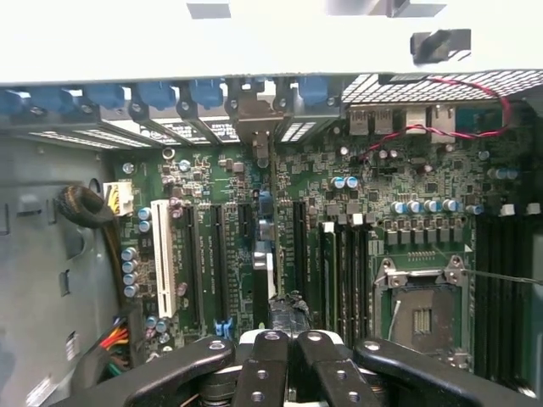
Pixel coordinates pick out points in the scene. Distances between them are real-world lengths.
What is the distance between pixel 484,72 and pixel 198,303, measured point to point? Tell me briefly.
About 22.5cm.
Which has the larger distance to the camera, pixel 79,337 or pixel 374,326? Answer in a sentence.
Pixel 374,326 is the farther one.
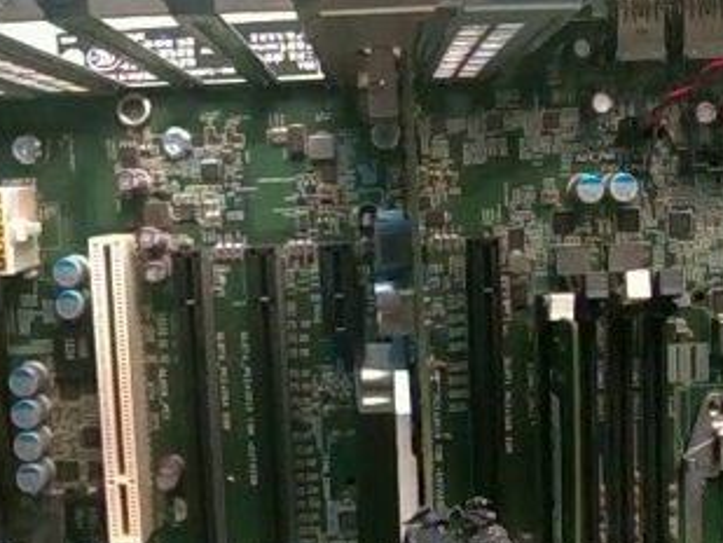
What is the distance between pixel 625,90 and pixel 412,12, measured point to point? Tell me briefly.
About 12.3cm.
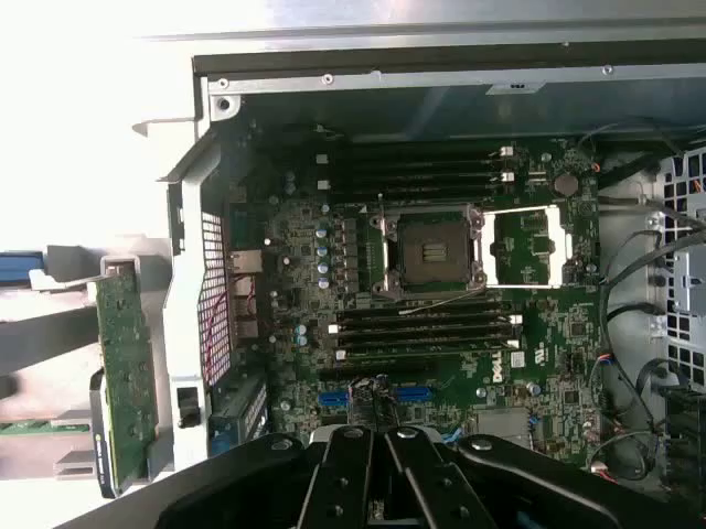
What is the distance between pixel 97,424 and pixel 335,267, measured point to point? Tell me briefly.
About 20.5cm.
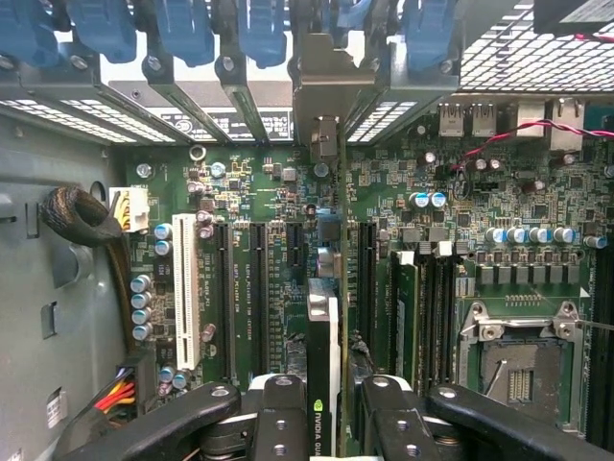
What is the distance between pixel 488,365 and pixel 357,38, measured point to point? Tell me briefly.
About 20.3cm.
